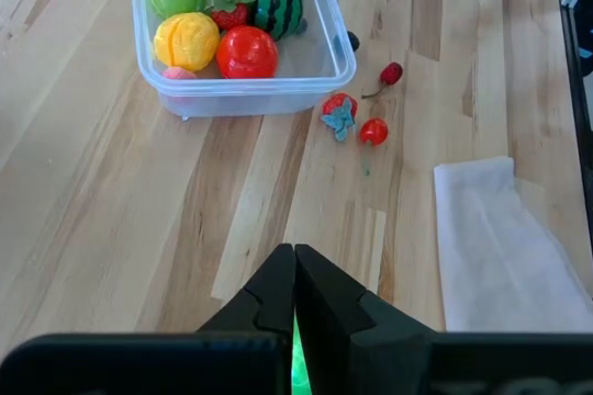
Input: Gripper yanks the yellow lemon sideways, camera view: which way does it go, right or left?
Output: right
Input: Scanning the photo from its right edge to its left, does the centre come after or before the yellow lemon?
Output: before
